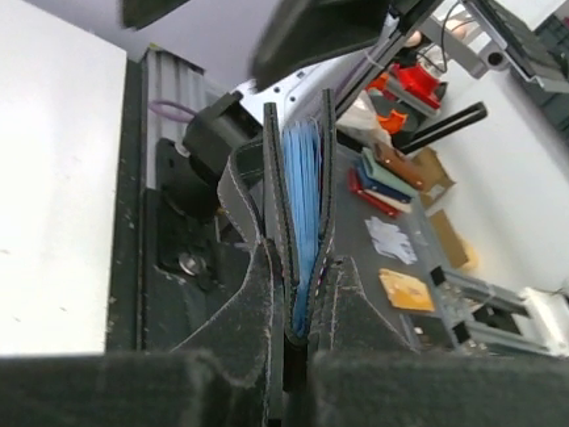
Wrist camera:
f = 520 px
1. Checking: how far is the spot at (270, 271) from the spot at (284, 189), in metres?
0.022 m
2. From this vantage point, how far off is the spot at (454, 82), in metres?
2.955 m
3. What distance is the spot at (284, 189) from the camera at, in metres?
0.128 m
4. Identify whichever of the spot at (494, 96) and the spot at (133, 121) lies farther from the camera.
the spot at (494, 96)
